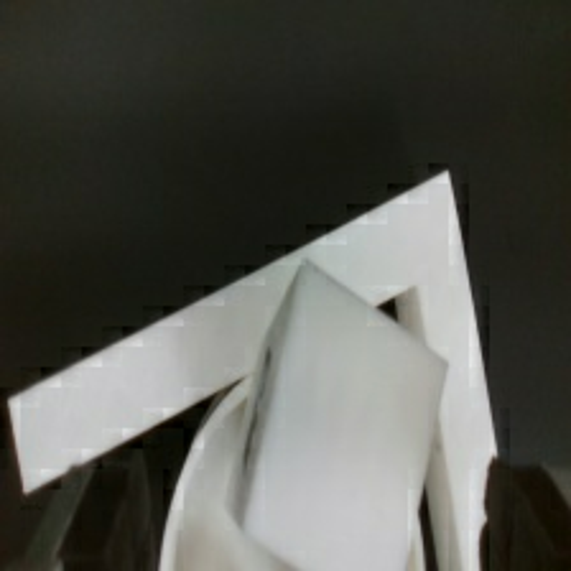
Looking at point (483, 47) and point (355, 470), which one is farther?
point (483, 47)

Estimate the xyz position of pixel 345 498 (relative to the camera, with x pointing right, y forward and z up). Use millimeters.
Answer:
(12, 85, -26)

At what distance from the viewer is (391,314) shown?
18.5 centimetres

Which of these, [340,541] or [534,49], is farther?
[534,49]

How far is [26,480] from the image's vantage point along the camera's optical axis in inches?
5.62

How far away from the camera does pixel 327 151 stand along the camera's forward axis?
184mm

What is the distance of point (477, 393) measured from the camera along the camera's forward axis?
15.7cm

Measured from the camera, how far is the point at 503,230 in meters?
0.19

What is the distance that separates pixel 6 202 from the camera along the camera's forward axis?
0.17 metres

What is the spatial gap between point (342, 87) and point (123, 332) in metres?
0.12

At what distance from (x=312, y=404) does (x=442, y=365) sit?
0.03 metres

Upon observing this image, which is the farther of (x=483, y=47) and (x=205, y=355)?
(x=483, y=47)

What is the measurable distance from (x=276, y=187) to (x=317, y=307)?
102 millimetres

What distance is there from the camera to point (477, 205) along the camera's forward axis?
0.619 ft

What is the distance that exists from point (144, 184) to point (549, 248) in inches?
7.41

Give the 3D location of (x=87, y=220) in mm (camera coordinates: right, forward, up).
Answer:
(-88, 176, 15)

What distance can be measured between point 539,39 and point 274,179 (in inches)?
5.17

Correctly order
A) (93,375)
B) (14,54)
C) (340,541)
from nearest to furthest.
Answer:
(340,541)
(93,375)
(14,54)

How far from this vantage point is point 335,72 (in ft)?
0.60

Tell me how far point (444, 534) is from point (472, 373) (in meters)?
0.04

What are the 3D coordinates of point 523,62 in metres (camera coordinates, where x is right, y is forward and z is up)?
(0.110, 0.190, 0.058)

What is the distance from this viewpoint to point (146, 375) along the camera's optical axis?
0.482 ft

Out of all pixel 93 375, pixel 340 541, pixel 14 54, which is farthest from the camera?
pixel 14 54
